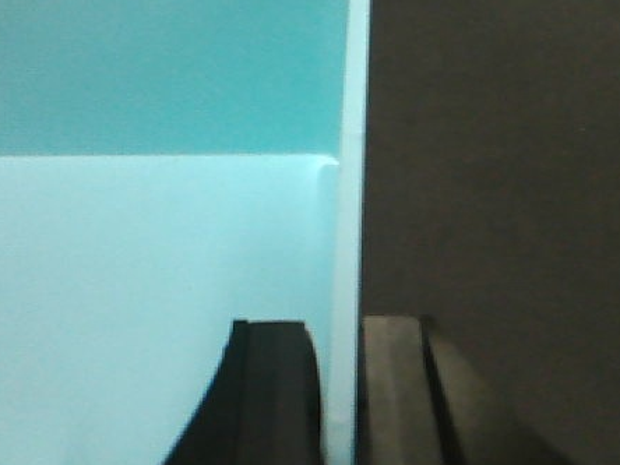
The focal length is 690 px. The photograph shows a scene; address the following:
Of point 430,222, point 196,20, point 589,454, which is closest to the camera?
point 196,20

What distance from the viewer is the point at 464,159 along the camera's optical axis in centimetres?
62.3

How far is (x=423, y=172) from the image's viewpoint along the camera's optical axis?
2.022 ft

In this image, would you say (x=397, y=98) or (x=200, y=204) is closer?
(x=200, y=204)

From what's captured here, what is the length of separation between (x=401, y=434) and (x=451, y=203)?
511 millimetres

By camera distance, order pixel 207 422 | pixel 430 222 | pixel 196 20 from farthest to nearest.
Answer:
pixel 430 222
pixel 196 20
pixel 207 422

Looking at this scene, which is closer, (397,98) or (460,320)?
(460,320)

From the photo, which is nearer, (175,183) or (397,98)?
(175,183)

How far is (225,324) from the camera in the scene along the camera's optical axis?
232 millimetres

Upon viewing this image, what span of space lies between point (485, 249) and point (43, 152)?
1.273 ft

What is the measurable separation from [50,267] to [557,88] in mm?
579

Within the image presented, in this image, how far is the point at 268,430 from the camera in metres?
0.088

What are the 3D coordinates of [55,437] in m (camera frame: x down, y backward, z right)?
(0.062, -0.219, -0.077)

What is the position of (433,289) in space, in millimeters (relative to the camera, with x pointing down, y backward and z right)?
(44, -535, 95)

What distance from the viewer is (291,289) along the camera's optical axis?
0.229m

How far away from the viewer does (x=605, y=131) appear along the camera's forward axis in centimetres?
63.5

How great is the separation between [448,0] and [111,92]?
62.8cm

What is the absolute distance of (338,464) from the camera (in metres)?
0.099

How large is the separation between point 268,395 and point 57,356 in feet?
0.500

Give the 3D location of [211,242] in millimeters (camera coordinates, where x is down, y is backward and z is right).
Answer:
(3, -237, -33)

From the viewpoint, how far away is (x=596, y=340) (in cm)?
49.3

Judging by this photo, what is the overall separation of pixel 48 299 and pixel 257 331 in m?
0.142

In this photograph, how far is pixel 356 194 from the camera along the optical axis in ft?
0.421
